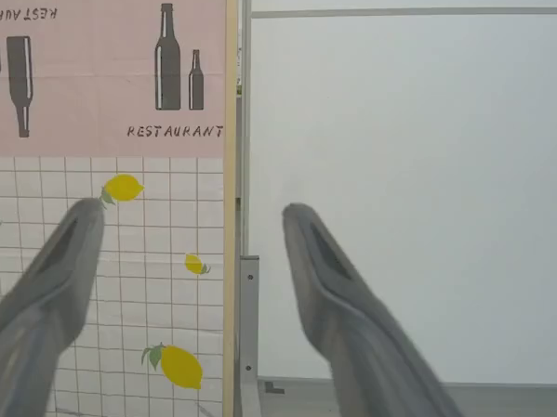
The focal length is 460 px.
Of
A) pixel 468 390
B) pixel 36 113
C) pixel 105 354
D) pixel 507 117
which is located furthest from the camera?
pixel 468 390

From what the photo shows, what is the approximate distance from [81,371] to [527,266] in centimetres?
95.9

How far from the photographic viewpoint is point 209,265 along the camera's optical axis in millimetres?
856

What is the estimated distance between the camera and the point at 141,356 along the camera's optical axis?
888mm

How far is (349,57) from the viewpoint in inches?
38.17

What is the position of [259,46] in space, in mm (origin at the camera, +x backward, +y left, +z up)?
(-947, 36, 336)

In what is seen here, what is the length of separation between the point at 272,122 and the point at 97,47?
1.303 feet

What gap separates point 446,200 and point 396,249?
0.477ft

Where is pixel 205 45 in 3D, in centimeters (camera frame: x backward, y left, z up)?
(-77.6, 12.4, 28.4)

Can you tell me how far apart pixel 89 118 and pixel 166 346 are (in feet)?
1.516

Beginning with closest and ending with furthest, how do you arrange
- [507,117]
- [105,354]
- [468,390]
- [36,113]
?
[36,113], [105,354], [507,117], [468,390]

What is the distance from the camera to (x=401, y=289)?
1.098m

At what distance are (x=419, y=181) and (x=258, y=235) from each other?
35.4 cm

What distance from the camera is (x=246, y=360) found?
1084 mm

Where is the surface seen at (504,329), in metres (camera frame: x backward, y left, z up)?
(-1.138, -0.482, -0.260)

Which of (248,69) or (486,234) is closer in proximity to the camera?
(248,69)

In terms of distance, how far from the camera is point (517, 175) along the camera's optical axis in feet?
3.475

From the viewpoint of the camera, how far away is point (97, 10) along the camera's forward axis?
2.442 feet

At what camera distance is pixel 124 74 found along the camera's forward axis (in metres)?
0.772

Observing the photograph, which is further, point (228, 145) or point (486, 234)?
point (486, 234)

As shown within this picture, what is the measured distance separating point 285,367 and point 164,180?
56.1cm

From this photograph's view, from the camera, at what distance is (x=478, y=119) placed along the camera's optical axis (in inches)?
40.25

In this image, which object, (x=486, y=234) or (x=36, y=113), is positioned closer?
(x=36, y=113)
